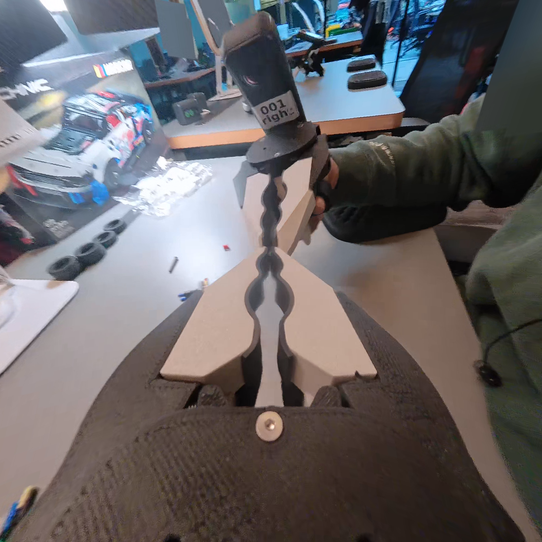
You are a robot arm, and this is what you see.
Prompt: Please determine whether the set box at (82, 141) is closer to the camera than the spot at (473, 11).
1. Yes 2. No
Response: 1

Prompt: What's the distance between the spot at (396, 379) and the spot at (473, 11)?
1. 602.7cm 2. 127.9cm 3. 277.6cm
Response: 2

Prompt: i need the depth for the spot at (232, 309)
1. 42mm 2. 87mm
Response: 2

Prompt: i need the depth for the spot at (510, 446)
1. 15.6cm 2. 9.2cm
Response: 1

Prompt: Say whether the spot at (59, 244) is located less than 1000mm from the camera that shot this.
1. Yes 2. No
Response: 1

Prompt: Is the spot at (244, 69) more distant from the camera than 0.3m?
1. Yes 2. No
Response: 2

